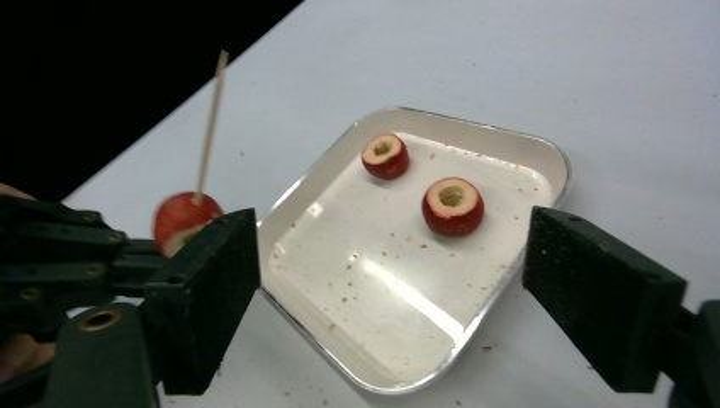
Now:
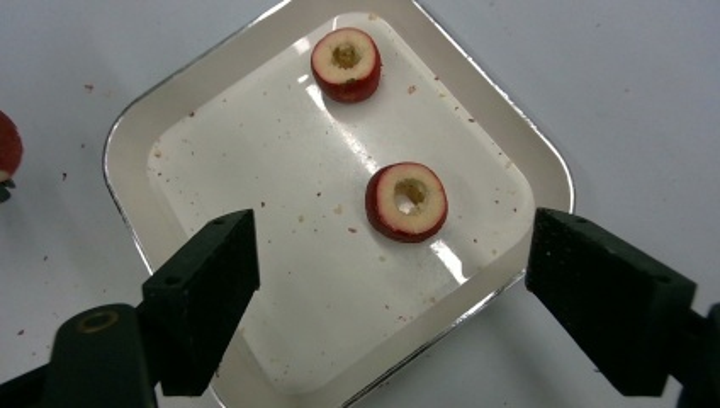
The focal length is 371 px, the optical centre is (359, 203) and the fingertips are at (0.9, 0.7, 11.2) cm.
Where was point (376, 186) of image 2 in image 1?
[425, 198]
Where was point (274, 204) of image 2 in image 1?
[362, 253]
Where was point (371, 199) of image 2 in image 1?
[426, 208]
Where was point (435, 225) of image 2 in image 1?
[476, 205]
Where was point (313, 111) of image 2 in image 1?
[372, 192]
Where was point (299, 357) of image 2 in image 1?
[414, 348]
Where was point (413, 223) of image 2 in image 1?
[460, 208]
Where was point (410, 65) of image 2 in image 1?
[426, 146]
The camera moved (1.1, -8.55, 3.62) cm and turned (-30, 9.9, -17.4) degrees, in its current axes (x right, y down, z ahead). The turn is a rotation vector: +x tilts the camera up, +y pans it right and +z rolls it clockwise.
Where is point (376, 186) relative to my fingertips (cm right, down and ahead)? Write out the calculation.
Match in image 1: (425, 198)
Lens distortion: small
Corrected for the turn = (425, 198) rotated by (30, -9.9, 17.4) degrees = (395, 1)
Shift in y = 1 - 186 = -185 px
Pixels from centre = 1 - 203 = -202 px
Depth = (focal length * move down - pixels from centre * move ahead) / shift = (371 * (-8.55) - (-202) * 3.62) / (-185) = (-3172.05 - (-731.24)) / (-185) = -2440.81 / (-185) = 13.2 cm
Right of the camera = (x - centre x) * depth / focal length = (376 - 359) * 13.2 / 371 = 0.6 cm
Down from the camera = (y - centre y) * depth / focal length = (186 - 203) * 13.2 / 371 = -0.6 cm
Offset = (right, down, depth) - fingertips = (0.6, -0.6, 13.2) - (0.9, 0.7, 11.2) = (-0.3, -1.3, 2.0) cm
Between the fingers? no
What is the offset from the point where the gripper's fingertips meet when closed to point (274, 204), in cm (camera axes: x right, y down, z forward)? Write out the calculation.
Match in image 1: (362, 253)
Lens distortion: small
Corrected for the turn = (362, 253) rotated by (30, -9.9, 17.4) degrees = (310, 40)
Shift in y = 40 - 204 = -164 px
Pixels from centre = 40 - 203 = -163 px
Depth = (focal length * move down - pixels from centre * move ahead) / shift = (371 * (-8.55) - (-163) * 3.62) / (-164) = (-3172.05 - (-590.06)) / (-164) = -2581.99 / (-164) = 15.7 cm
Right of the camera = (x - centre x) * depth / focal length = (274 - 359) * 15.7 / 371 = -3.6 cm
Down from the camera = (y - centre y) * depth / focal length = (204 - 203) * 15.7 / 371 = 0.0 cm
Offset = (right, down, depth) - fingertips = (-3.6, 0.0, 15.7) - (0.9, 0.7, 11.2) = (-4.5, -0.7, 4.5) cm
Between the fingers? no
